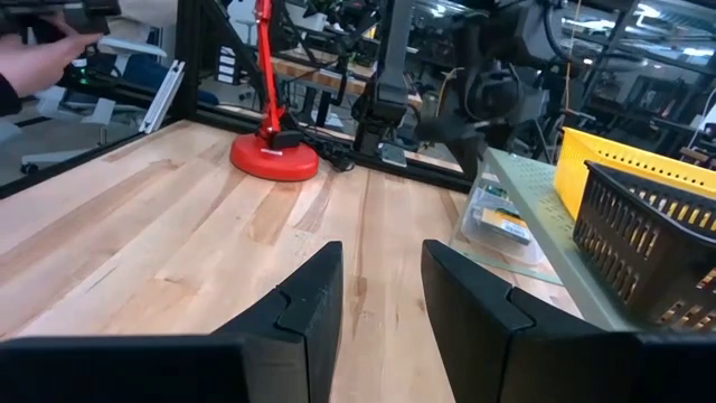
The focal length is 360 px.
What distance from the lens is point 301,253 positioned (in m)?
0.418

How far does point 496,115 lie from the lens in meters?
0.458

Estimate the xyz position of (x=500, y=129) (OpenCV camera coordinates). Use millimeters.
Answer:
(195, -93, 492)

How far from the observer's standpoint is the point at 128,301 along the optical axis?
0.983 feet

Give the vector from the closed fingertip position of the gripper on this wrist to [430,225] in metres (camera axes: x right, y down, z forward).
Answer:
(0.103, 0.023, 0.452)

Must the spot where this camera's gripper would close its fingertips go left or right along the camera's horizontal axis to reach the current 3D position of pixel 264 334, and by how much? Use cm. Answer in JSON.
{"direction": "left", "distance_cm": 2.5}

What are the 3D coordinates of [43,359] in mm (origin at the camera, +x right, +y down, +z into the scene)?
(-29, 15, 33)

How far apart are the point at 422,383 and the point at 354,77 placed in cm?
151.3

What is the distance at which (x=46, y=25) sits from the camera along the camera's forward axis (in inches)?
13.10

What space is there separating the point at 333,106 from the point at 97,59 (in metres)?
1.057

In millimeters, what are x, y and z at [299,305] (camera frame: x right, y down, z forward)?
(-11, 20, 67)

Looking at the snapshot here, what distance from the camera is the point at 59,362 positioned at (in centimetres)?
3.3

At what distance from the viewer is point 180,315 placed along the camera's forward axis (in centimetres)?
30.2

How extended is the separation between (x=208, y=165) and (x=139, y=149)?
10.3 centimetres

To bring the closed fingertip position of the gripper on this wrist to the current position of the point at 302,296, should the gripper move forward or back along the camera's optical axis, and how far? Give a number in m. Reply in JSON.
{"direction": "back", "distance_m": 0.038}

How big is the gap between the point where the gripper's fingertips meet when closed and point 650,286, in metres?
0.137

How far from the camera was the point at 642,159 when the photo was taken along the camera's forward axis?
336 mm

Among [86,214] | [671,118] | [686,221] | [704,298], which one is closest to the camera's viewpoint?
[704,298]

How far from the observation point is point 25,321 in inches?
10.33

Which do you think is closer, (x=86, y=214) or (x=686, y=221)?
(x=686, y=221)

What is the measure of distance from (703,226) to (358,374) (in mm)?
283

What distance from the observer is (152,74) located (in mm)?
727

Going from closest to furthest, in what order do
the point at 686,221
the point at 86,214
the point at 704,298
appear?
1. the point at 704,298
2. the point at 686,221
3. the point at 86,214

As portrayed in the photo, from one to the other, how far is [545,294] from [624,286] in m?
0.315

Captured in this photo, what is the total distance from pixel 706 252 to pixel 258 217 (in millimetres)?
410

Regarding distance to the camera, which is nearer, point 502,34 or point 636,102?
point 502,34
